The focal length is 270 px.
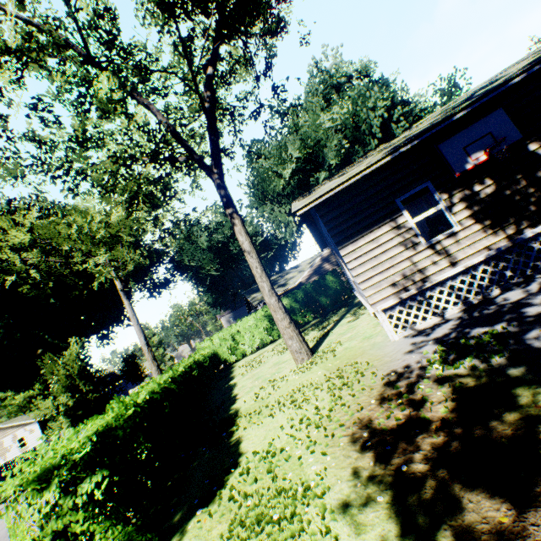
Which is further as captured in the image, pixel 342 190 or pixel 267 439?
pixel 342 190

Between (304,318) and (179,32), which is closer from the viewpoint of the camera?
(179,32)

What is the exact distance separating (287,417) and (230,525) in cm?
281

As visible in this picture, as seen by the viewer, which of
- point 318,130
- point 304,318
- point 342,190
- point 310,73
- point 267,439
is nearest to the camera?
point 267,439

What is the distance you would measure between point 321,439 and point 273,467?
3.19 ft

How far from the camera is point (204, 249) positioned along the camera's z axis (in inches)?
2058

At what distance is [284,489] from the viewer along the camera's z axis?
13.2 feet

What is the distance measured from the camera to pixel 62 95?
8750 mm

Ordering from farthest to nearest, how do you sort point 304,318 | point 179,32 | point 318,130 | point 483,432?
point 318,130, point 304,318, point 179,32, point 483,432

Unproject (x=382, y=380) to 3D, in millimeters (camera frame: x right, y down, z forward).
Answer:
(2423, 2386, 5852)

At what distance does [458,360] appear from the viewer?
496cm

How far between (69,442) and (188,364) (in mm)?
9207

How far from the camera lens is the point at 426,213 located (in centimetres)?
767

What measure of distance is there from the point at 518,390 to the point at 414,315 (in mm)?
5856

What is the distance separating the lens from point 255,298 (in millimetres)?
27422

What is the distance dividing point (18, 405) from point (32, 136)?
52.4 m

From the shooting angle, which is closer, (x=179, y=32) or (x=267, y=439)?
(x=267, y=439)

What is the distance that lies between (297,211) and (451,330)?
4780 millimetres

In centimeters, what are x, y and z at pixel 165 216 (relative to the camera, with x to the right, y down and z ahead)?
(-1100, -561, 2827)

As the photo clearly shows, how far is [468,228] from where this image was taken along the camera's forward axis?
7418mm

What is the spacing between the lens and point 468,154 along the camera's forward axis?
7.12 m

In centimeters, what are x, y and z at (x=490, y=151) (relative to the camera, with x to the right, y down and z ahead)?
(570, -307, 700)

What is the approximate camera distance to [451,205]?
7523 mm
